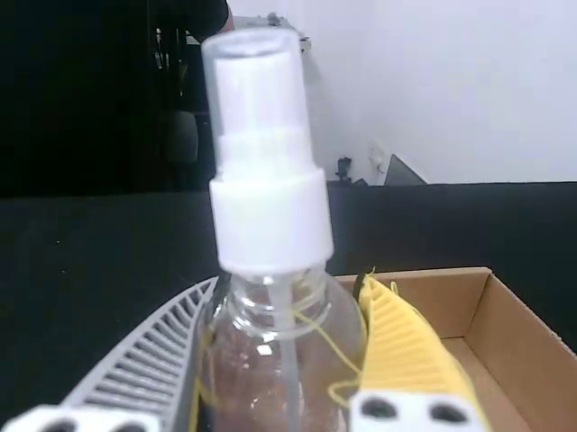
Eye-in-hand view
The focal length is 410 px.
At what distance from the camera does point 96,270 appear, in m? 0.292 meters or so.
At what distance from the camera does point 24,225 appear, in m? 0.331 meters or so.
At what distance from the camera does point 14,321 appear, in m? 0.246 meters or so.
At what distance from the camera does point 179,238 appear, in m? 0.333 meters or so.
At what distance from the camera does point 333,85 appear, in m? 1.705 meters or so.
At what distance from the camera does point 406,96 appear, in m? 1.328 meters or so.
